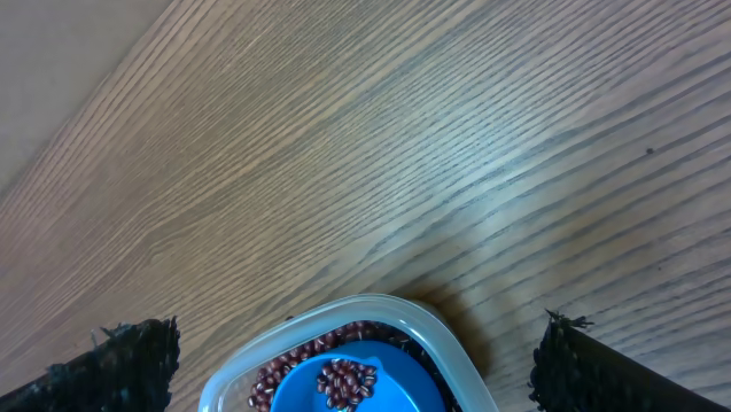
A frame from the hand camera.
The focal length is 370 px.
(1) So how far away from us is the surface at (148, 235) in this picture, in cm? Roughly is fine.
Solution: about 32 centimeters
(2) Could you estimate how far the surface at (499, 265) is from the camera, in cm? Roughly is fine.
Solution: about 21 centimeters
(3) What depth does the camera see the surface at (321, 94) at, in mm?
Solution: about 253 millimeters
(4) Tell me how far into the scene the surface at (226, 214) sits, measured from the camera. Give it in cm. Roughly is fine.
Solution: about 29 centimeters
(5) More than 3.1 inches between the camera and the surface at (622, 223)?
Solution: yes
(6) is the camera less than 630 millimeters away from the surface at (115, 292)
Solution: yes
